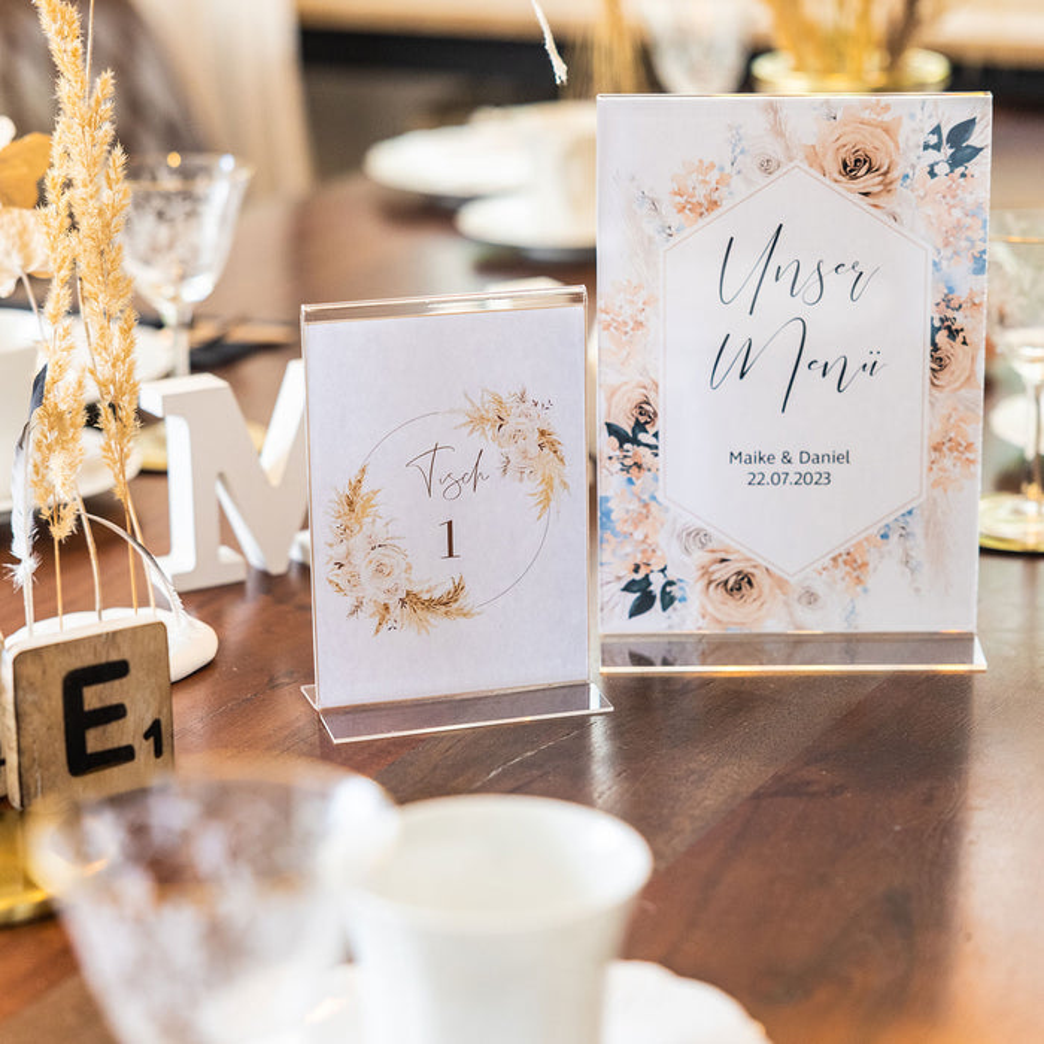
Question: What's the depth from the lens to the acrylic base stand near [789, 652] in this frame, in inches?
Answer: 38.0

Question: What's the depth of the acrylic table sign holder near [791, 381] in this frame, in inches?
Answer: 37.6

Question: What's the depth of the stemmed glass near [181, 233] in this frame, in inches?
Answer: 50.8

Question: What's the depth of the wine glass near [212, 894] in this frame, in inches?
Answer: 25.4

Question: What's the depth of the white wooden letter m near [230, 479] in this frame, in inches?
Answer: 41.2

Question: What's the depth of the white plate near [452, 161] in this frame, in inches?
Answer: 71.5

